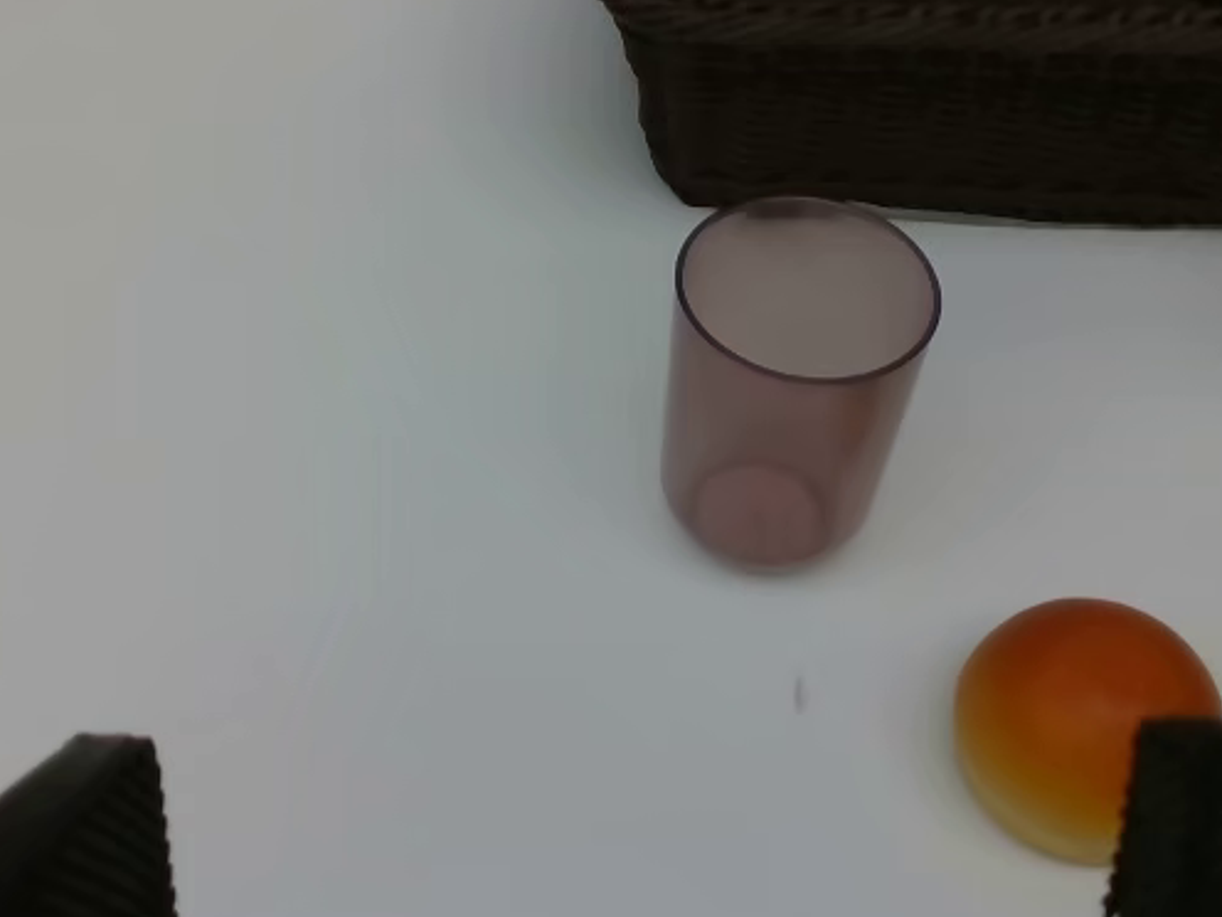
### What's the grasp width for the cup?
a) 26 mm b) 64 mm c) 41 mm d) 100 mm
b

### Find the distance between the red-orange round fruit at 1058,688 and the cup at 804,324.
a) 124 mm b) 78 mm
a

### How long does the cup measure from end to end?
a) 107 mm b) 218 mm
a

